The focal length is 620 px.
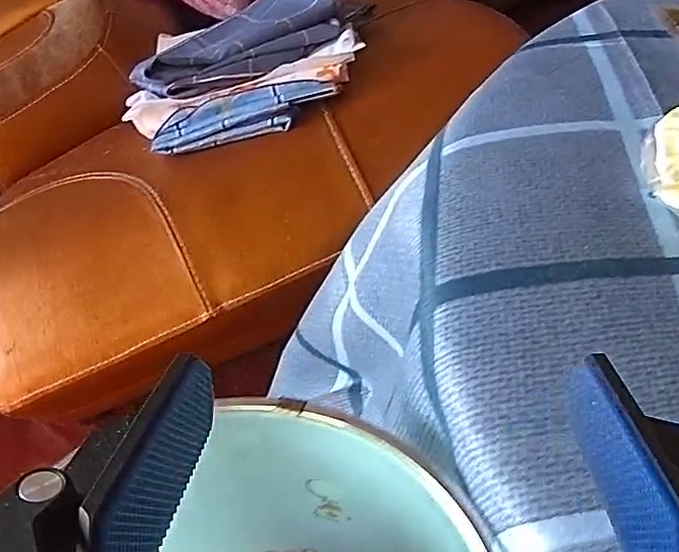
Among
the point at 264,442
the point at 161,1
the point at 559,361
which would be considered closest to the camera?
the point at 559,361

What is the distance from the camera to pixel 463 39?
0.910 metres

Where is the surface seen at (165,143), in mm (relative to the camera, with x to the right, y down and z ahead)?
(-260, -191, 887)

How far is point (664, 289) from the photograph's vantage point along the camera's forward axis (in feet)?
0.703

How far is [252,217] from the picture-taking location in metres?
0.812

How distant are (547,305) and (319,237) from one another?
0.583 m

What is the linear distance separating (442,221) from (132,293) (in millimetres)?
613

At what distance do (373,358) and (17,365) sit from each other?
60.9 centimetres

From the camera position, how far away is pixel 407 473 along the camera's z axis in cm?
21.4

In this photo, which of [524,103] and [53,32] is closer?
[524,103]

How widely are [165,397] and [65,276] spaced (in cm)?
80.1

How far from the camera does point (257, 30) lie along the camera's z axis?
0.955 m

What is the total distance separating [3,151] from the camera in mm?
1040

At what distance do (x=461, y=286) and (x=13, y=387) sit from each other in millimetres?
749

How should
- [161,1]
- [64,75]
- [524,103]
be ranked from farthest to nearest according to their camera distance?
[161,1]
[64,75]
[524,103]

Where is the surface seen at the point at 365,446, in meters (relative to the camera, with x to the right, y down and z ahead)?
(0.009, 0.064, 0.229)

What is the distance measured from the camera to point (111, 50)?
1063 mm

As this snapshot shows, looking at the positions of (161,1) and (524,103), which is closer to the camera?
(524,103)

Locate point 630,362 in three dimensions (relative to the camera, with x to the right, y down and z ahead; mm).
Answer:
(98, 32, 195)

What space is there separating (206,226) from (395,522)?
0.617 m

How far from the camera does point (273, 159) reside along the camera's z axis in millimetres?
843

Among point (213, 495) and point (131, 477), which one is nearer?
point (131, 477)

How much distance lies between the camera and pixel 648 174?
0.238 m
